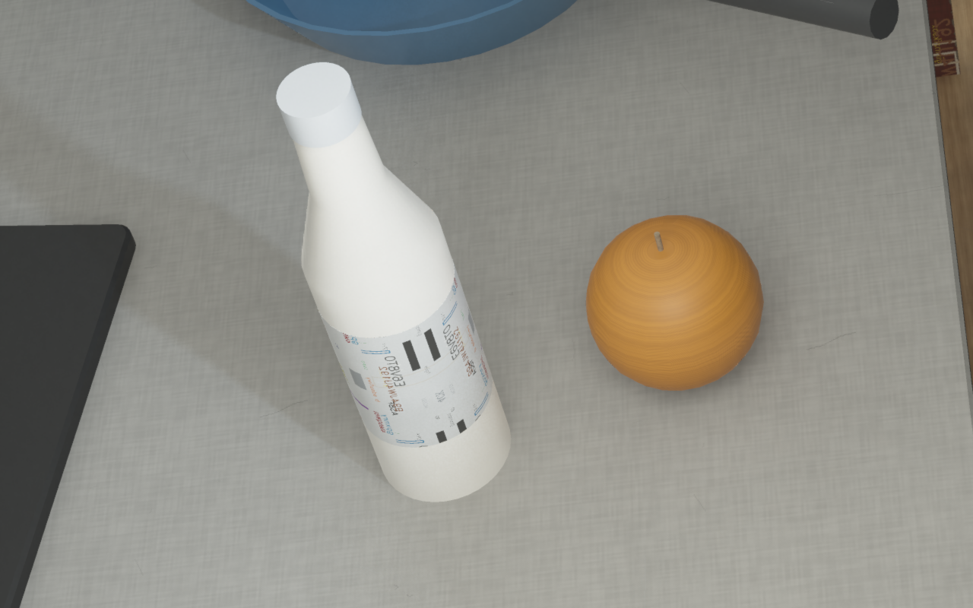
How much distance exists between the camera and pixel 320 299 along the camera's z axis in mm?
1190

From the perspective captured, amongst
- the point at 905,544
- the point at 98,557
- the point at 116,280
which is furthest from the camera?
the point at 116,280

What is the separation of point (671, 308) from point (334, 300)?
0.499 feet

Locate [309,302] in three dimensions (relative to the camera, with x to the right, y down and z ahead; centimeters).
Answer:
(-8.4, -0.1, 137.2)

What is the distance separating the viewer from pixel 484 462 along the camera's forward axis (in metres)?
1.270

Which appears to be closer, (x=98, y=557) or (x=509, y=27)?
(x=98, y=557)

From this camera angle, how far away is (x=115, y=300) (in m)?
1.393

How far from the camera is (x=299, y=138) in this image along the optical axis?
1.129 m

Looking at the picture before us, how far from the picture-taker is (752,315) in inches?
49.42

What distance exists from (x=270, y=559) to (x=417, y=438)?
9.2 centimetres

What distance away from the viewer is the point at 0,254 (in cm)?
142.1

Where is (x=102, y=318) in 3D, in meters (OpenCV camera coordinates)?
(-0.183, 0.007, 1.380)

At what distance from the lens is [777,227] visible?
1340 mm

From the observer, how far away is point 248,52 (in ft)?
4.906

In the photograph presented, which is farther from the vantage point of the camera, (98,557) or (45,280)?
(45,280)

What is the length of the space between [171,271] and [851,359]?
1.118ft

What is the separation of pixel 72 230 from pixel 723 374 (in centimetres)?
35.0
